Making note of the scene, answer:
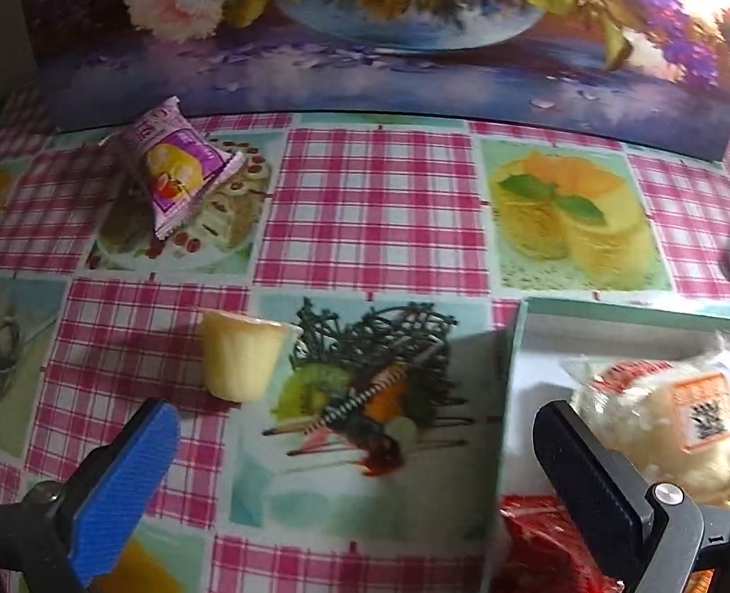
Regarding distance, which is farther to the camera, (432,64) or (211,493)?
(432,64)

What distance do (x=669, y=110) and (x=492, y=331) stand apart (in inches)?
9.18

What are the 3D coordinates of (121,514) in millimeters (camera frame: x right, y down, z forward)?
(-52, 48, 72)

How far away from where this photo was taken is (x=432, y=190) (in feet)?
0.808

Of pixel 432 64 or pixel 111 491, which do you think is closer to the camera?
pixel 111 491

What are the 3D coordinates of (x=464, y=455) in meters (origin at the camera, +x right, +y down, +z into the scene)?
(0.044, 0.071, 0.176)

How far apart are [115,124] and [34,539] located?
34.2 cm

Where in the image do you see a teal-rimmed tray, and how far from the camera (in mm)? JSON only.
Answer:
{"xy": [526, 364], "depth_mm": 192}

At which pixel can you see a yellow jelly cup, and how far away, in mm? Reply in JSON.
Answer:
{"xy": [245, 355], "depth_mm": 169}

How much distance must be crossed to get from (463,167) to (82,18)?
12.09 inches

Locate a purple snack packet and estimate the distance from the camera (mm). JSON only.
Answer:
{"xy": [175, 166], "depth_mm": 219}

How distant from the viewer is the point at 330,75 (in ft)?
0.853

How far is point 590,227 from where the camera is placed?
0.231 metres

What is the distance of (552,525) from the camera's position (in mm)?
126

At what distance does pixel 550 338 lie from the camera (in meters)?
0.193

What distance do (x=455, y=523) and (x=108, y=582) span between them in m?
0.167

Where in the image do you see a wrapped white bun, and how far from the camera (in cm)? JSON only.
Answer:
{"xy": [672, 427], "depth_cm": 11.4}

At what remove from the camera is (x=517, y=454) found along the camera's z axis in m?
0.173

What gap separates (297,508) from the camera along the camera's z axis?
0.549ft

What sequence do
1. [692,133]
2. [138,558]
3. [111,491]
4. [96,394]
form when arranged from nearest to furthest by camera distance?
[111,491]
[138,558]
[96,394]
[692,133]

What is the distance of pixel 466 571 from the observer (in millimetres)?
152
